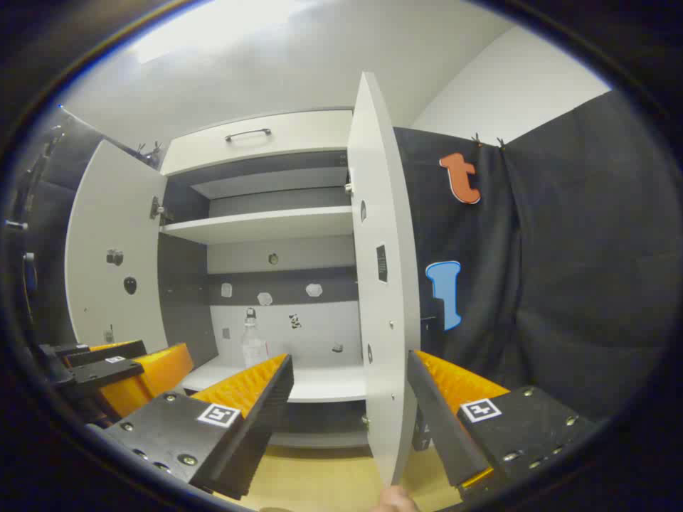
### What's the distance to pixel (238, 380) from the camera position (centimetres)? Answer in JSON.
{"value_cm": 10.0}

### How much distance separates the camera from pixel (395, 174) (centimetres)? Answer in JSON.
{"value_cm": 19.5}

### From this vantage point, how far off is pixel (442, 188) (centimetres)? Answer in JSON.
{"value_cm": 77.3}

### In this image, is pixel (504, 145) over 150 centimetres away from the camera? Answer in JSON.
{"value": false}

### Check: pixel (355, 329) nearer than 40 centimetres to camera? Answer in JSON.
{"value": false}

